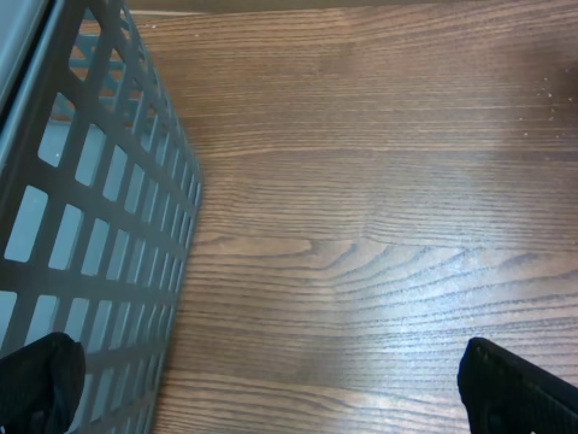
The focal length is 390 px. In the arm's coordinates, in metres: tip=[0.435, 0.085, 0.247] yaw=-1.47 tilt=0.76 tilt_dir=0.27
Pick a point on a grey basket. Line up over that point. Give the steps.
Grey basket: pixel (54, 223)
Spot straight below the gripper: (305, 341)
Gap right in the picture ≈ -0.081 m
Gap up in the picture ≈ 0.042 m
Picture right, in the arm's axes = (cos(yaw), sin(yaw)) = (cos(-1.47), sin(-1.47)) = (0.101, -0.995)
Picture up, in the arm's axes = (-sin(yaw), cos(yaw)) = (0.995, 0.101)
Move = gap right × picture right + gap up × picture up = -0.081 × (0.101, -0.995) + 0.042 × (0.995, 0.101) = (0.034, 0.085) m
New position = tip + move = (0.435, 0.085) + (0.034, 0.085) = (0.469, 0.170) m
Length of the move = √(0.034² + 0.085²) = 0.092 m
Lined up before moving (within 0.02 m)? 0.092 ≥ 0.02, so no
